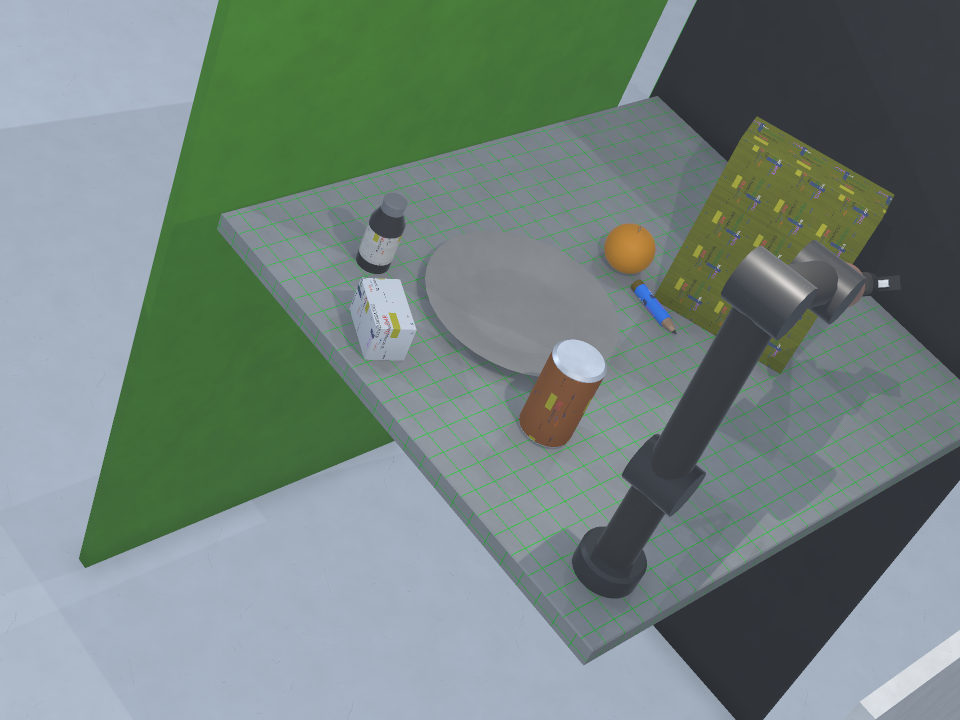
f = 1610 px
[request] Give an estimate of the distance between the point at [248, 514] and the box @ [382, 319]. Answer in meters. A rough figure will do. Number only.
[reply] 1.0
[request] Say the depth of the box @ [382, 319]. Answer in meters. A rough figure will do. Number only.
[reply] 1.9
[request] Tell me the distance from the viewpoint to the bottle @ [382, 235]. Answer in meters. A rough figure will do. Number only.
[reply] 1.9
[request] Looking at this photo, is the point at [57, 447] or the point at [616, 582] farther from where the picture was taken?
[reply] point at [57, 447]
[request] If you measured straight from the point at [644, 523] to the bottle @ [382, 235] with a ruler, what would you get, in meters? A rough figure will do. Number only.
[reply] 0.5
